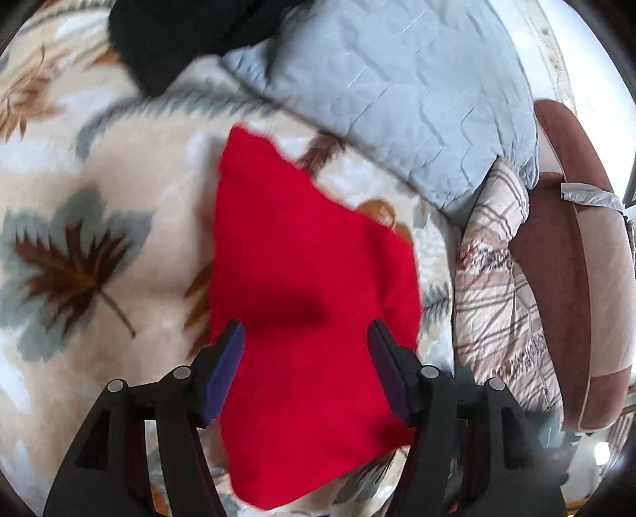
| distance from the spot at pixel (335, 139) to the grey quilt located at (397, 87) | 11 cm. |
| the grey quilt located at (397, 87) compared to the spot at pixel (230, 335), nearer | The spot at pixel (230, 335). |
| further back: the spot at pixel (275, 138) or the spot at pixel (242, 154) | The spot at pixel (275, 138). |
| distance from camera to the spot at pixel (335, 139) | 29 cm. |
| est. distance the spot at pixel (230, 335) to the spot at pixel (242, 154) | 15 cm. |
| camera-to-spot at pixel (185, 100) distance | 18 cm. |
